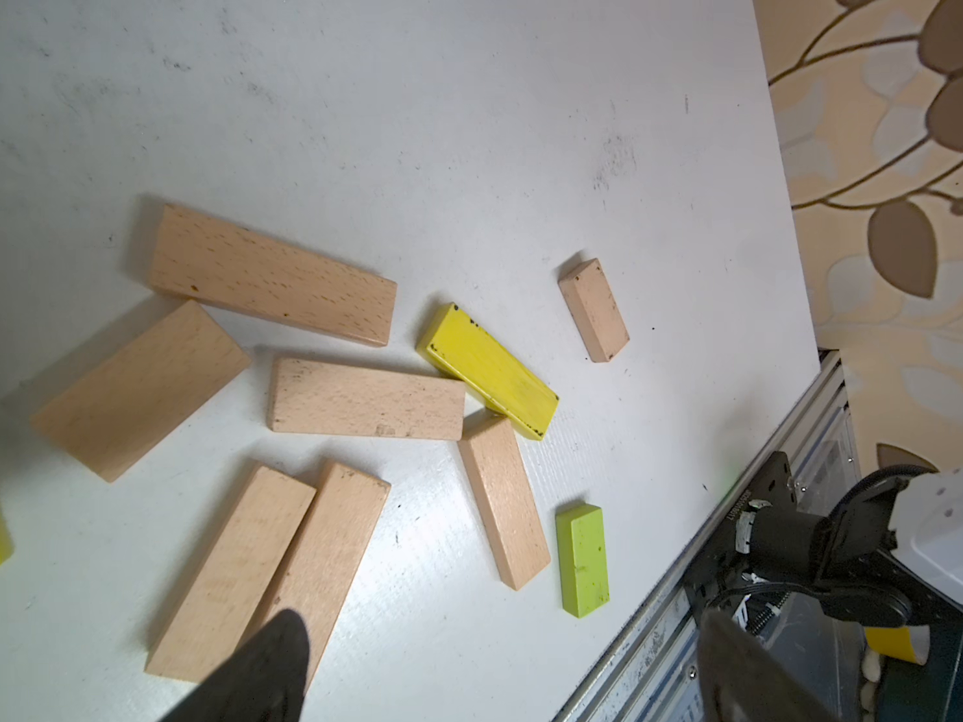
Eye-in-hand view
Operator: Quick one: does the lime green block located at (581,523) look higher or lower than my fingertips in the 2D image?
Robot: In the 2D image, the lime green block located at (581,523) appears higher than the fingertips.
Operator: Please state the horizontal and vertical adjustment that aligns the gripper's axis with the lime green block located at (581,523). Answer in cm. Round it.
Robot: The alignment correction needed for the lime green block located at (581,523) in the tool frame is 5 cm right and 11 cm down.
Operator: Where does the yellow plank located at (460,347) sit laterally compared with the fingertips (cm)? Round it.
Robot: 2 cm left, roughly.
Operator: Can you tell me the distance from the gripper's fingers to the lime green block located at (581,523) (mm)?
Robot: The lime green block located at (581,523) is 186 mm away.
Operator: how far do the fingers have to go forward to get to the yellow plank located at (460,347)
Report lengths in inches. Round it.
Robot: Close to 6 in.
